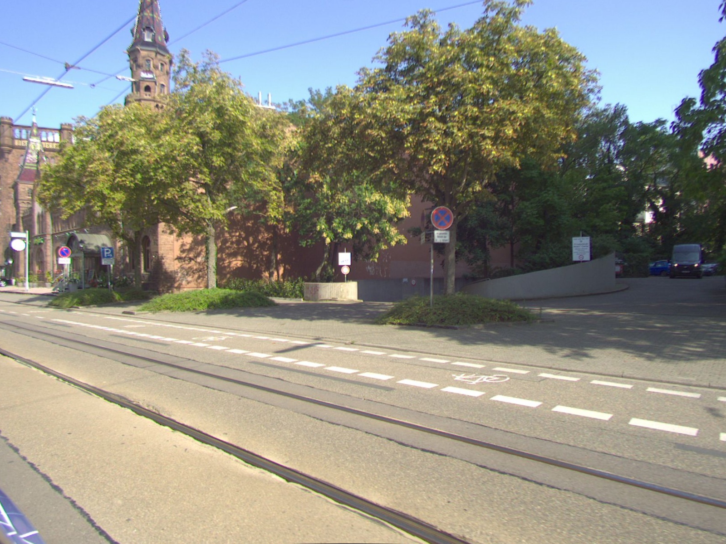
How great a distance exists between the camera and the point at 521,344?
9288 mm

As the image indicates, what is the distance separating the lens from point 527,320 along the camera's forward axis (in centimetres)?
1228

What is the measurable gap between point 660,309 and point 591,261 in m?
8.67

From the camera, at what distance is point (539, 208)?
24.3m

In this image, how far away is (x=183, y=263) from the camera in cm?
3043

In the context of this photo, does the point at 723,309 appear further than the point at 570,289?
No

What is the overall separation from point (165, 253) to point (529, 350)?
27037 mm

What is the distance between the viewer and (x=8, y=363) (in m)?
7.65

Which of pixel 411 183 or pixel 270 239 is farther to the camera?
pixel 270 239

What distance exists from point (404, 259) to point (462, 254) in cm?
1289

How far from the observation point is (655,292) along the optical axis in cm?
2414

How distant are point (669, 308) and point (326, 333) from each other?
12057 millimetres

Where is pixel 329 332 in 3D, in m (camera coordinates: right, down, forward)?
(-0.88, 1.53, 11.74)

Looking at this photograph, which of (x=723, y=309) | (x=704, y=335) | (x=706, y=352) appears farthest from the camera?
(x=723, y=309)

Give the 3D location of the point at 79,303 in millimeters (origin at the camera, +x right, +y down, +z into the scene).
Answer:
(-14263, 1547, 22359)

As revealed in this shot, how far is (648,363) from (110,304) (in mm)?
24492

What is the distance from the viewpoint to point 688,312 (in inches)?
569

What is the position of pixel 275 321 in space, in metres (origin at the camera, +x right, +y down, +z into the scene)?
(-2.86, 1.57, 14.69)

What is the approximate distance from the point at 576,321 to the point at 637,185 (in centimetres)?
4372

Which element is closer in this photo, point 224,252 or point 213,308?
point 213,308

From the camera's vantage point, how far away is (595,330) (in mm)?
11108

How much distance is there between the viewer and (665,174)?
62.0m

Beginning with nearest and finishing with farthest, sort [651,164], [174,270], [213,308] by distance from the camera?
[213,308], [174,270], [651,164]
